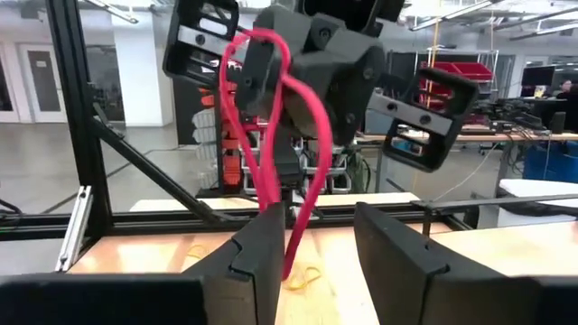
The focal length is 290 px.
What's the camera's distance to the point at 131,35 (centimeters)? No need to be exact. 454 cm
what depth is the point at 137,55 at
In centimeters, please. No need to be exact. 461 cm
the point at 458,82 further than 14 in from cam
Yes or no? no
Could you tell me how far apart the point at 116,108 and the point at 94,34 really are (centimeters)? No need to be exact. 114 cm
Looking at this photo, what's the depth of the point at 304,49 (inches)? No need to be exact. 6 in
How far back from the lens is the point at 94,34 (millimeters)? 4475 mm
